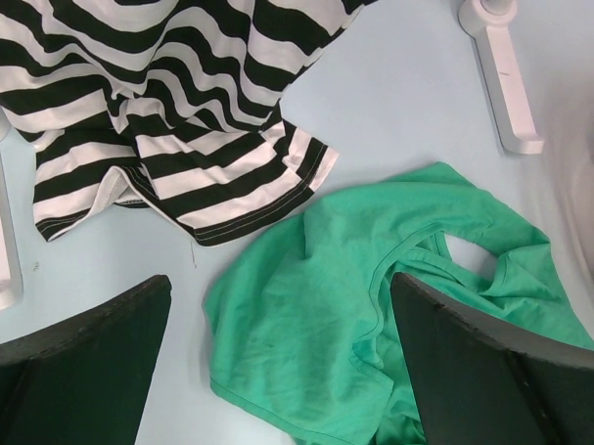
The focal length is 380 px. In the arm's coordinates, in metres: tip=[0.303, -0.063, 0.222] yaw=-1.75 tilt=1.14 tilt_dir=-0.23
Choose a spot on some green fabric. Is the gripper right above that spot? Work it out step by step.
Green fabric: pixel (307, 357)
Where the gripper would land: (260, 313)
Error right in the picture ≈ 0.039 m
Error up in the picture ≈ -0.036 m
Picture right, in the arm's axes = (cos(yaw), sin(yaw)) = (cos(-1.75), sin(-1.75)) = (-0.178, -0.984)
Picture up, in the arm's axes = (-sin(yaw), cos(yaw)) = (0.984, -0.178)
Move = error right × picture right + error up × picture up = 0.039 × (-0.178, -0.984) + (-0.036) × (0.984, -0.178) = (-0.042, -0.032) m
Target = tip + move = (0.303, -0.063) + (-0.042, -0.032) = (0.261, -0.095) m
Distance to move = √((-0.042)² + (-0.032)²) = 0.053 m
Lined up (within 0.02 m)? 0.053 ≥ 0.02, so no
